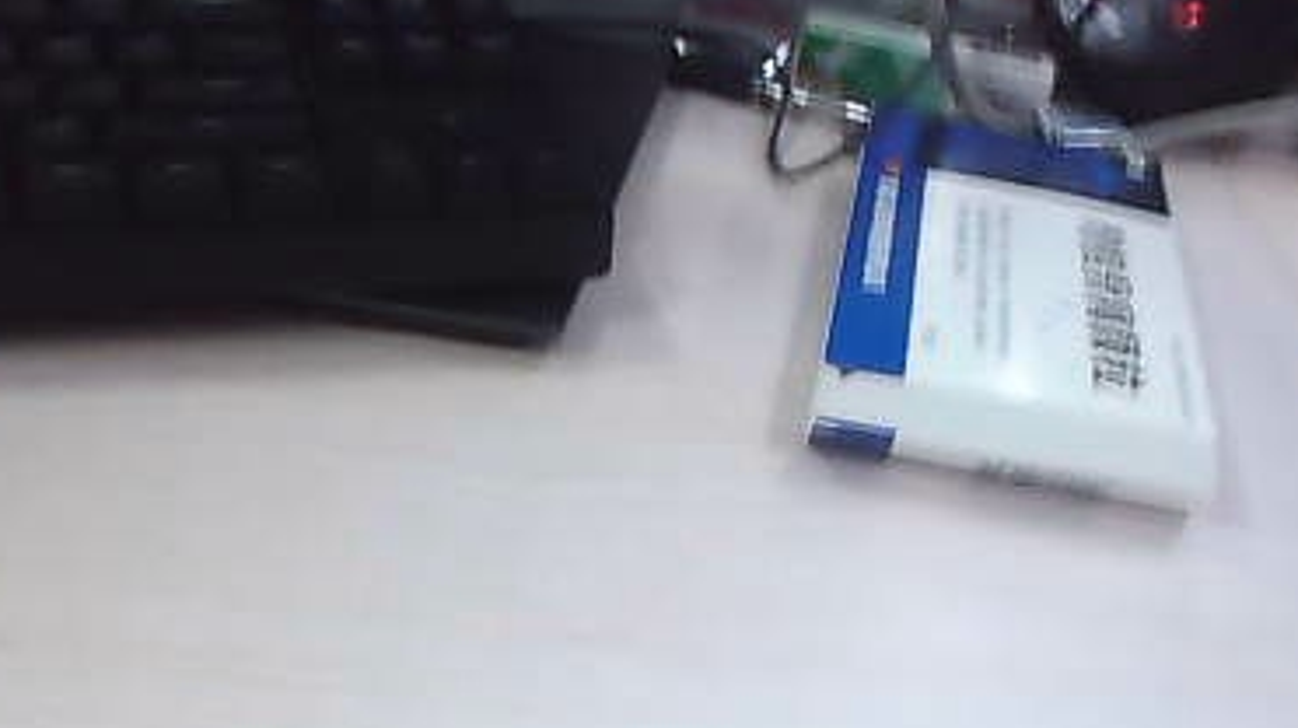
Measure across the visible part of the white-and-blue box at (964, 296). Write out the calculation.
Actual size: about 9.6 cm
Edges: (839, 274), (1197, 338)
Apparent size = sqrt((1197 - 839)^2 + (338 - 274)^2) = 364 px
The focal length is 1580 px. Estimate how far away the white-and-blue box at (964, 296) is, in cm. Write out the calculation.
Depth = focal length * actual size / apparent size = 1580 * 9.6 / 364 = 41.7 cm
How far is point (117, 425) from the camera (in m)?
0.360
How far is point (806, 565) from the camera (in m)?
0.354
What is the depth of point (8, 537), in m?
0.324
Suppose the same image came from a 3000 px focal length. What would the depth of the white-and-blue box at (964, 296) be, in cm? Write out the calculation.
Depth = focal length * actual size / apparent size = 3000 * 9.6 / 364 = 79.1 cm
